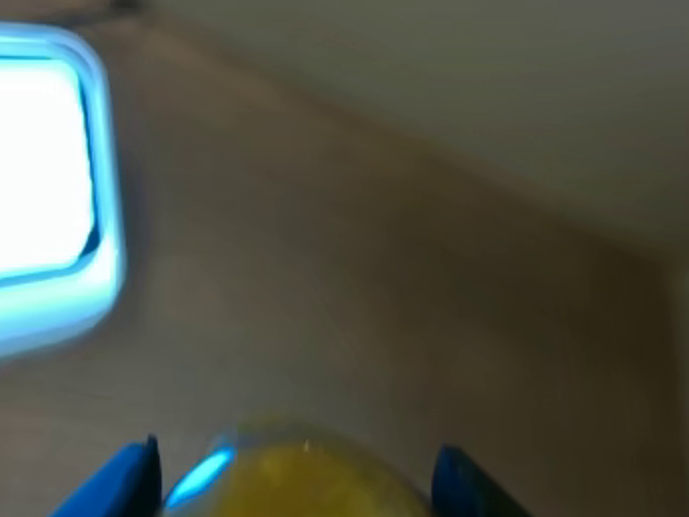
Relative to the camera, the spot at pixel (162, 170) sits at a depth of 0.363 m.
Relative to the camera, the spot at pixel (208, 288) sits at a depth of 0.365 m.
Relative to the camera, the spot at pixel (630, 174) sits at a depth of 0.555 m.
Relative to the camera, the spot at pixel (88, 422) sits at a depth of 0.304 m.
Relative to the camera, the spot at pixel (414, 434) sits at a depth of 0.448 m.
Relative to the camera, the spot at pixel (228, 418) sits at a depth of 0.356 m.
